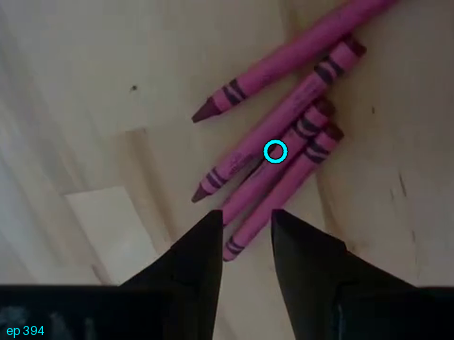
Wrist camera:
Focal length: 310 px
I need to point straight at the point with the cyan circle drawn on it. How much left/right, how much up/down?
0.9 centimetres to the right and 2.2 centimetres up, then it's aligned.

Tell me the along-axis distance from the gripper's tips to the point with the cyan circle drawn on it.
The point with the cyan circle drawn on it is 1.9 centimetres ahead.

